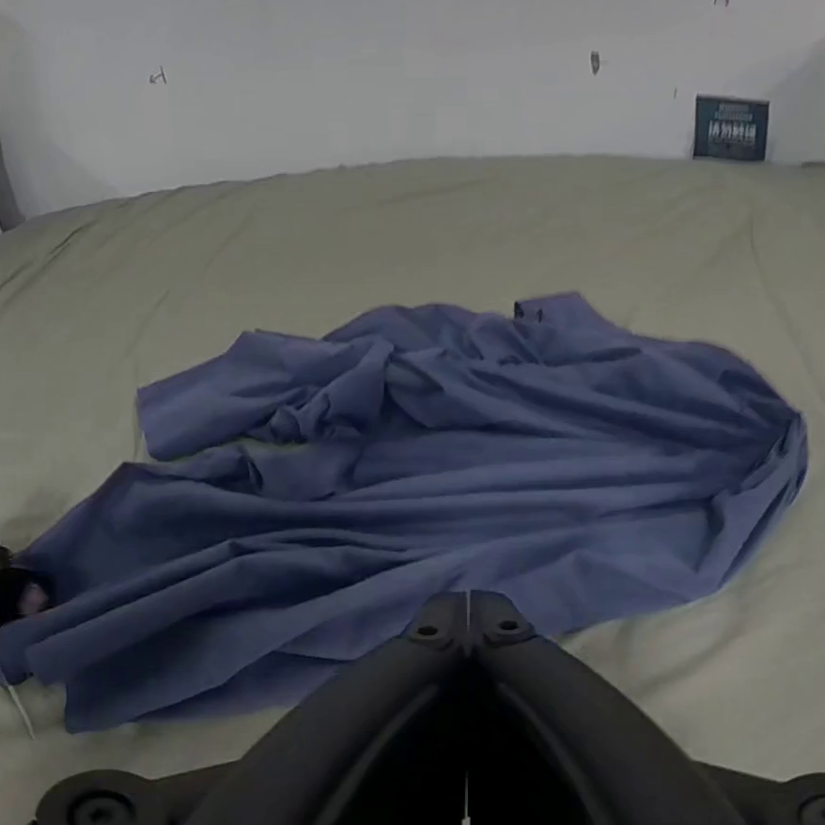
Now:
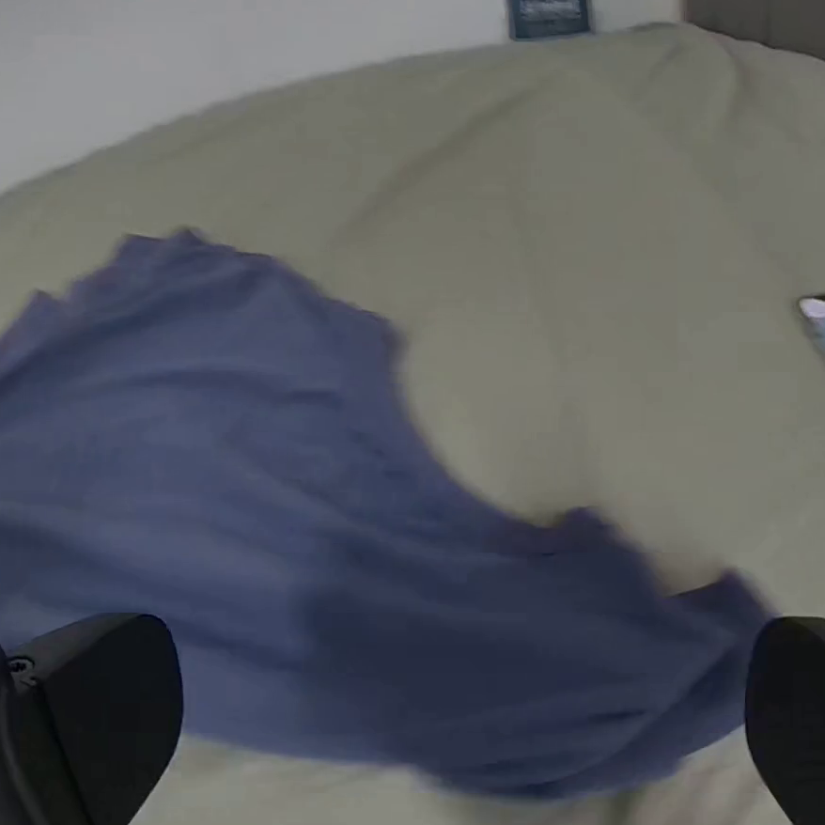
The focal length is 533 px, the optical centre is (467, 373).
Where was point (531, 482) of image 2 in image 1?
out of view
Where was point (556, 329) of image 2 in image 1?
out of view
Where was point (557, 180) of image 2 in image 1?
[812, 316]
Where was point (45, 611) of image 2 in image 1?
hidden
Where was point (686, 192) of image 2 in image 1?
out of view
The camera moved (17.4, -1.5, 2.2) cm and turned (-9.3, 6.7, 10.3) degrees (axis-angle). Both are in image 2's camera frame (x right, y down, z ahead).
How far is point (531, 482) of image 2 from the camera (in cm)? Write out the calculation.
Match in image 1: out of view, so can't triangulate
Depth ≈ 24.4 cm
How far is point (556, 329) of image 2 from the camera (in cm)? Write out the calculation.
Match in image 1: out of view, so can't triangulate
Depth ≈ 30.9 cm
